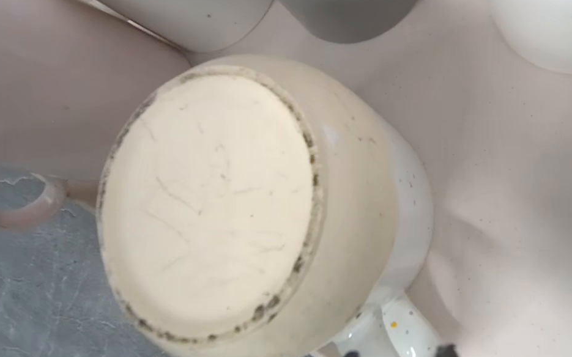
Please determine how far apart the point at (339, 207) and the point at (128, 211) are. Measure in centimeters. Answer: 6.0 cm.
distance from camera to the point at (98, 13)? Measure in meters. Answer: 0.209 m.
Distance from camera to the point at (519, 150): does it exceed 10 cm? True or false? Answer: True.
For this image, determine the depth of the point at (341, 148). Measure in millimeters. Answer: 107 mm.
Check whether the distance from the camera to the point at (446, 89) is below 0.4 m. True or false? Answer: True.
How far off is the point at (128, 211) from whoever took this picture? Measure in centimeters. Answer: 13.0 cm.
